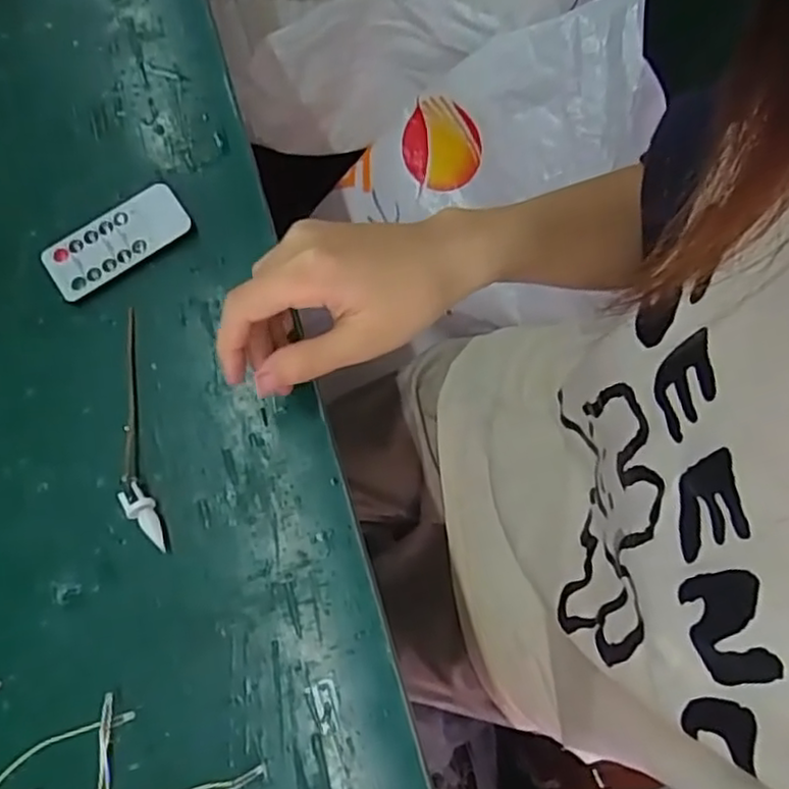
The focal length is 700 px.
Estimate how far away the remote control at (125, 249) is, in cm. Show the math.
Opposite edges: (52, 280), (180, 203)
True size parallel to the image plane: about 8.7 cm
Size in pixels = sqrt((180 - 52)^2 + (280 - 203)^2) = 149 px
Depth = focal length * true size / size in pixels = 700 * 8.7 / 149 = 40.9 cm
